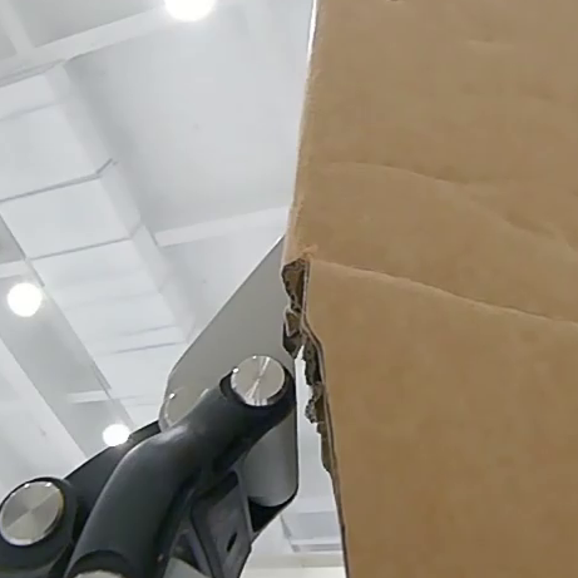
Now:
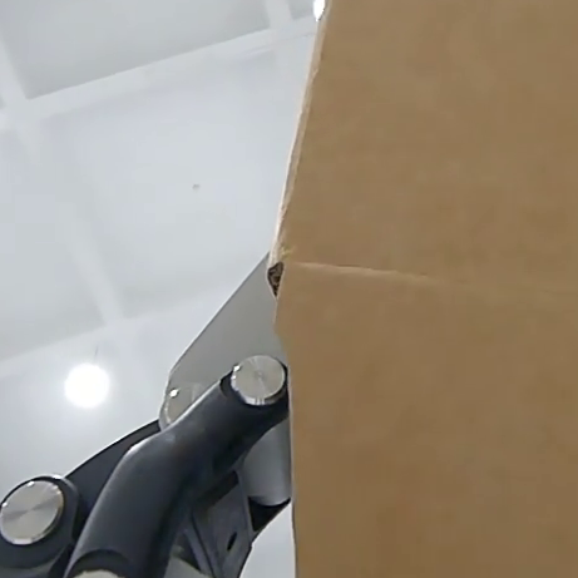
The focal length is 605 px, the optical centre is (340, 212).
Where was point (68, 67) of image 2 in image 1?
out of view
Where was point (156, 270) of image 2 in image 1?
hidden
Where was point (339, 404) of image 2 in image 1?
moved
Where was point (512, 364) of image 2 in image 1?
moved
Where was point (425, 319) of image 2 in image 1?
moved
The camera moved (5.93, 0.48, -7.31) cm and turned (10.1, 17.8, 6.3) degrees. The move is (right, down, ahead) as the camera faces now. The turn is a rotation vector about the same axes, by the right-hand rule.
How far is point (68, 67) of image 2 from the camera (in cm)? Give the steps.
Match in image 1: out of view, so can't triangulate
Depth ~ 293.4 cm
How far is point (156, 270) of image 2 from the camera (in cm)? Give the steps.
Match in image 1: hidden, so can't triangulate
Depth ~ 356.7 cm
